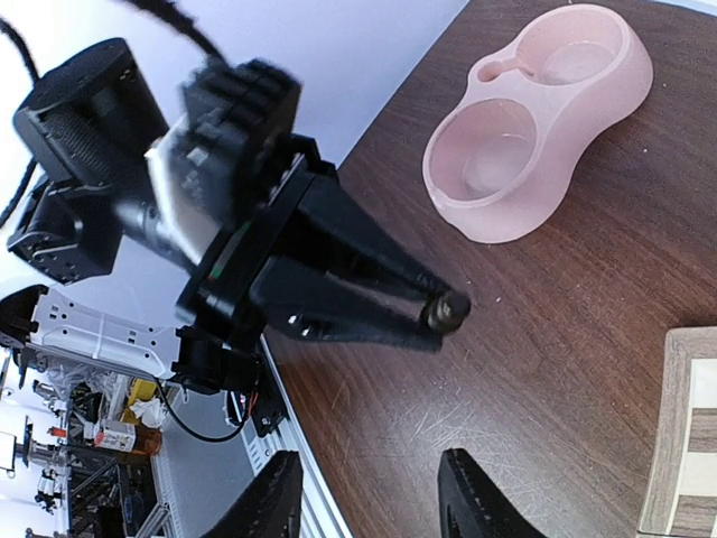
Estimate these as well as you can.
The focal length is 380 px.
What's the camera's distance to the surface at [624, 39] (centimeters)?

25.7 cm

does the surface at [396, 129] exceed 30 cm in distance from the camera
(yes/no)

yes

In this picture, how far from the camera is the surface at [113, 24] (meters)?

0.374 m

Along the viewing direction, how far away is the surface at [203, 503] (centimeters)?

56.5 cm

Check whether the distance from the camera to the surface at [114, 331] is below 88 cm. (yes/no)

yes

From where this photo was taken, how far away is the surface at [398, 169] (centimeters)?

49.9 cm

